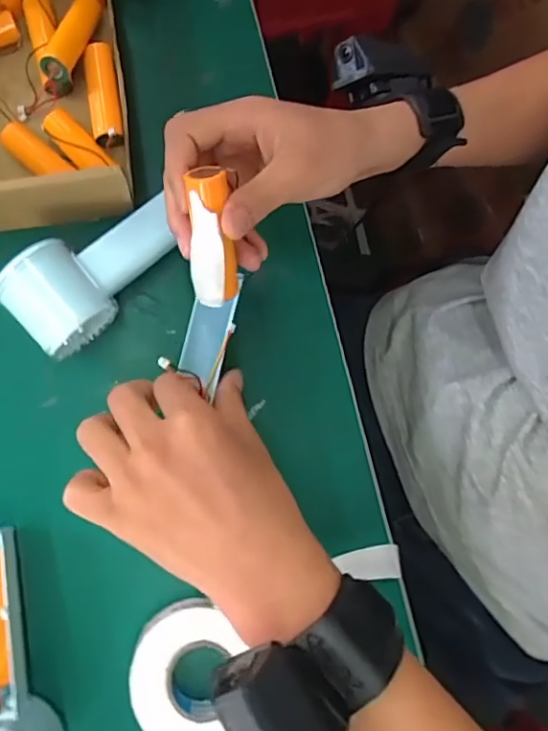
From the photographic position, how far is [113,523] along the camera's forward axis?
0.27 m

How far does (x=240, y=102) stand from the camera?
0.28m

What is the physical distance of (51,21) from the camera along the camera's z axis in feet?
1.17

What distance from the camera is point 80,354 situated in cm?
35.5

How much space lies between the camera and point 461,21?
30.07 inches

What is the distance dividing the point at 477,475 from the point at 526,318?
0.11 metres

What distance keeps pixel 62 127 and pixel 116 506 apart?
0.823 ft

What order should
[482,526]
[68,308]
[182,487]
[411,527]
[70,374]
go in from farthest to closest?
[411,527] > [482,526] > [70,374] > [68,308] > [182,487]

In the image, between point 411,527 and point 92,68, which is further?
point 411,527

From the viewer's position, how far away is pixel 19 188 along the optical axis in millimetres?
289

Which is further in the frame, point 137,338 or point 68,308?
point 137,338

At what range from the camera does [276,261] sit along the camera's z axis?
1.221 ft

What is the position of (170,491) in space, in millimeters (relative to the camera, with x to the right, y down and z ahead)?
(-50, 57, 256)

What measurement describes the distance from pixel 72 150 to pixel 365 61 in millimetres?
198

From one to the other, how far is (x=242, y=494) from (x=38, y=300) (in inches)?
6.39

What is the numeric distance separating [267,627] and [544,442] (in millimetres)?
230

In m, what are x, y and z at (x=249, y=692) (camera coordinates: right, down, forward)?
(-0.011, 0.115, 0.209)

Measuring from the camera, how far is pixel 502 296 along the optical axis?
0.38 m

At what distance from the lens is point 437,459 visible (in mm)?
434

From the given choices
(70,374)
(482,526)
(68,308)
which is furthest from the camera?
(482,526)

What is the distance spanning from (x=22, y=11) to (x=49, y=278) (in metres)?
0.22

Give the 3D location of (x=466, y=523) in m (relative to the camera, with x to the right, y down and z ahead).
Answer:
(0.128, 0.107, 0.425)

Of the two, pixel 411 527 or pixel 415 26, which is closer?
pixel 411 527
